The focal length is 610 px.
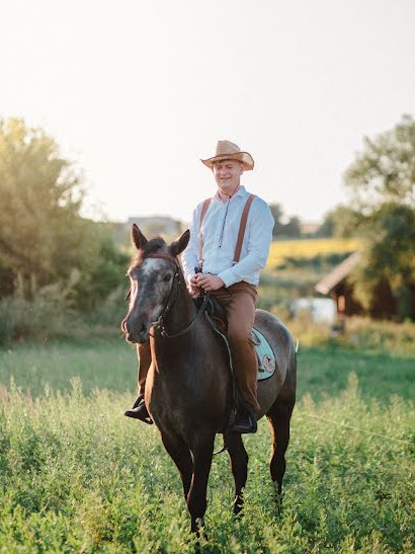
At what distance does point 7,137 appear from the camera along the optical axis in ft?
63.3

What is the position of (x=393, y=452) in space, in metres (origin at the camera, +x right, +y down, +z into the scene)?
(2.46, 2.32, 8.02)

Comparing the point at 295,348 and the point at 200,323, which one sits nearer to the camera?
the point at 200,323

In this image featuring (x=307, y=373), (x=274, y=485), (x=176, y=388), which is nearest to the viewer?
(x=176, y=388)

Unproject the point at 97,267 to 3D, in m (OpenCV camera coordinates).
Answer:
(-3.91, -0.32, 21.70)

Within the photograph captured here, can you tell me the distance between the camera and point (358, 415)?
993 centimetres

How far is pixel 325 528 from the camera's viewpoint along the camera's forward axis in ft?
16.8

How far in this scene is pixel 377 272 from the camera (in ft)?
107

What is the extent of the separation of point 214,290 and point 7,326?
1135 centimetres

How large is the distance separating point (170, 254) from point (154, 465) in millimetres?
3033

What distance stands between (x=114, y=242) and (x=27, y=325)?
306 inches

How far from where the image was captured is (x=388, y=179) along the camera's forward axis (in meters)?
36.4

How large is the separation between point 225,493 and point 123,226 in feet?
91.4

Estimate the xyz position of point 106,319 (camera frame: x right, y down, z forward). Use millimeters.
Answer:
(-3427, 1448, 20736)

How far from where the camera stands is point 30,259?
18.8 metres

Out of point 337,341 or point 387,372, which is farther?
point 337,341

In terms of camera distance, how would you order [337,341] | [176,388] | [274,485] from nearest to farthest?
[176,388]
[274,485]
[337,341]

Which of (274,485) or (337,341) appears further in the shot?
(337,341)

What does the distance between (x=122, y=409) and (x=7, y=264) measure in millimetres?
10723

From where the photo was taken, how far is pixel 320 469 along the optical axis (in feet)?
24.4

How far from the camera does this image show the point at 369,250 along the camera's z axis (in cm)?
3297

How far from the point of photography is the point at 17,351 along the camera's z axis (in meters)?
14.1

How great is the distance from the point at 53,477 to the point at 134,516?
4.10 feet
